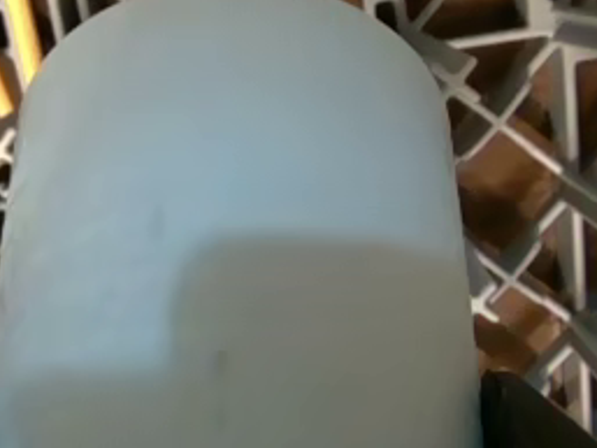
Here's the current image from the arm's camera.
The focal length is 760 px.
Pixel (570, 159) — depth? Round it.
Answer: About 25 cm
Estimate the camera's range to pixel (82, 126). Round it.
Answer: About 9 cm
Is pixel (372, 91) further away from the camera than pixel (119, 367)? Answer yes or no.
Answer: Yes
